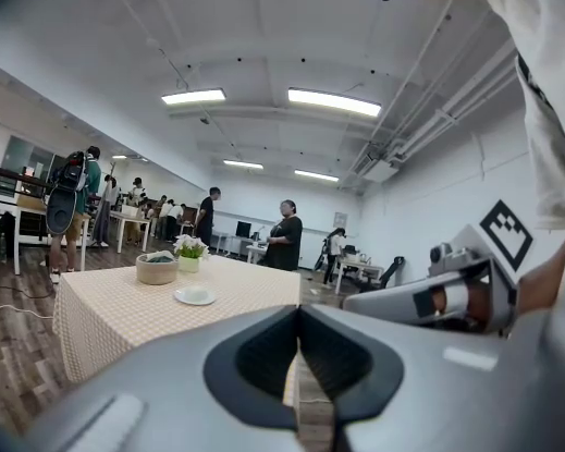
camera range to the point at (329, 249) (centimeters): 375.7
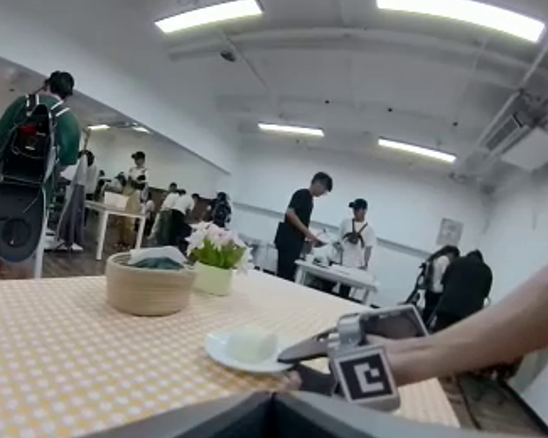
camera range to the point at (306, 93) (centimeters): 415.1
